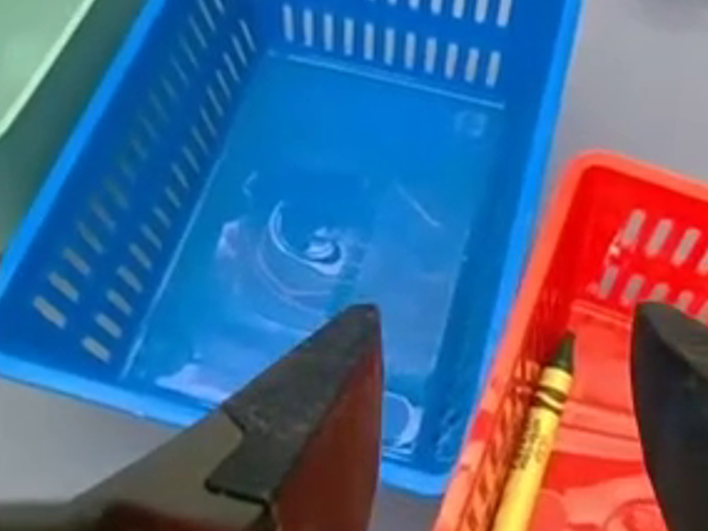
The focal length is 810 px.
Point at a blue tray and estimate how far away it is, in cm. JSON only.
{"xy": [307, 188], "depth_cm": 25.5}
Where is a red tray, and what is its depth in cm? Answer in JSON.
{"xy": [602, 529], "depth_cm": 21.0}
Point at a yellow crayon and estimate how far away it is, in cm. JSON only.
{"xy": [514, 494], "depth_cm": 20.5}
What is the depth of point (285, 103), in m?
0.269
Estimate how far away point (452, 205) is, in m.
0.253
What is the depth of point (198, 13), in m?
0.234
